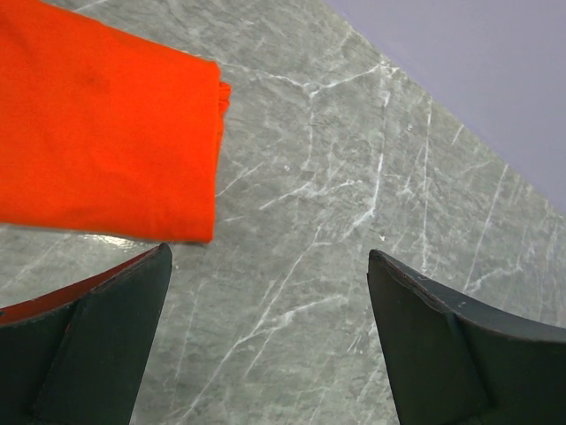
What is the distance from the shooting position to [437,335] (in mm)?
84

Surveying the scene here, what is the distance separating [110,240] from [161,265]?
0.717 feet

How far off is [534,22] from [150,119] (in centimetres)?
50.3

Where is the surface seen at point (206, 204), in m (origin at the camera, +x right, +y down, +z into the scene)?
(-0.075, -0.010, 0.345)

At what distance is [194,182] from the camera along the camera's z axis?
1.125 ft

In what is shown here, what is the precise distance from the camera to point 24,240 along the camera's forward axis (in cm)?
29.3

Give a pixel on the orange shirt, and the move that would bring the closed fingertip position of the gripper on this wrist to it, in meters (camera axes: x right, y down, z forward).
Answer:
[97, 124], offset (-0.159, -0.098, 0.158)

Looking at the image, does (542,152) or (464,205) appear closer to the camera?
(464,205)

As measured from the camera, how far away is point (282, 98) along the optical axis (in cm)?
44.7

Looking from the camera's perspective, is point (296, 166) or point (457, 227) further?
point (457, 227)

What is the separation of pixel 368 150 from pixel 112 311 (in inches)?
18.21

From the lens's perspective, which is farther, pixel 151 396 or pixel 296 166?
pixel 296 166

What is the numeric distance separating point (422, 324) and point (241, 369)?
12.53 inches

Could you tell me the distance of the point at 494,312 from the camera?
83 mm

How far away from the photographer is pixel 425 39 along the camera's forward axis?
1.710 feet

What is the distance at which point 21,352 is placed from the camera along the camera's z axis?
2.59 inches

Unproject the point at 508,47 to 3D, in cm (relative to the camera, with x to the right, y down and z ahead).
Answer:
(32.7, -24.0, 49.2)

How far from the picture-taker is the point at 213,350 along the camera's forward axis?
1.173 feet
